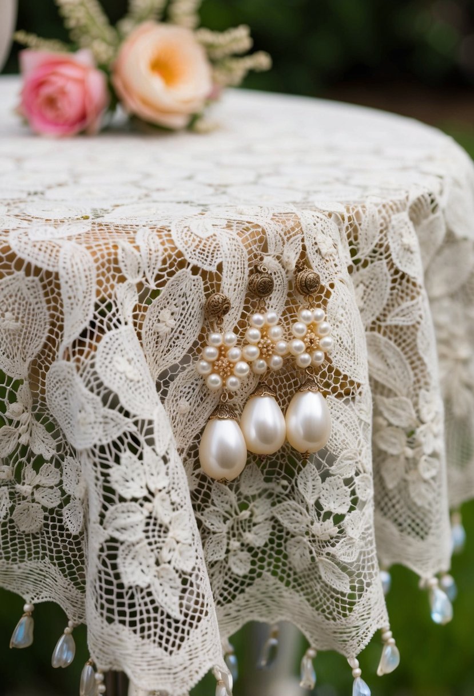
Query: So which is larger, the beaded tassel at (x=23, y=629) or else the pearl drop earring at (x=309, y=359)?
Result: The pearl drop earring.
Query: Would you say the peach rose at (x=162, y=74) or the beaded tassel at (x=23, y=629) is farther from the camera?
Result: The peach rose.
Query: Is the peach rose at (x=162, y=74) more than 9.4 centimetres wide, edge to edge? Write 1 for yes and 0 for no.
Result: 0
